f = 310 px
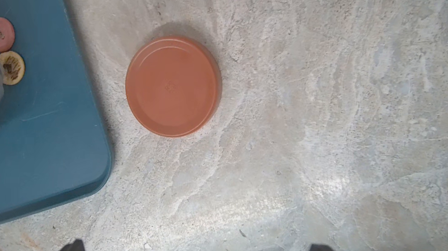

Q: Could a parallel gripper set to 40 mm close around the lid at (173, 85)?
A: no
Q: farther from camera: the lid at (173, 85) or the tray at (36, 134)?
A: the tray
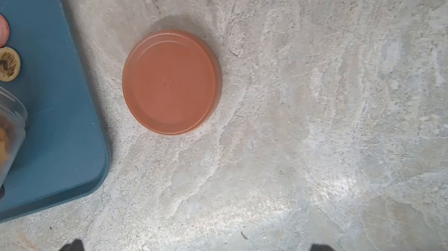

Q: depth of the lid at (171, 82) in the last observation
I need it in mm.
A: 256 mm
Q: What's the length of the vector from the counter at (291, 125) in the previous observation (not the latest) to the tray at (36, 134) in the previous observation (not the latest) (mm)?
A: 244 mm
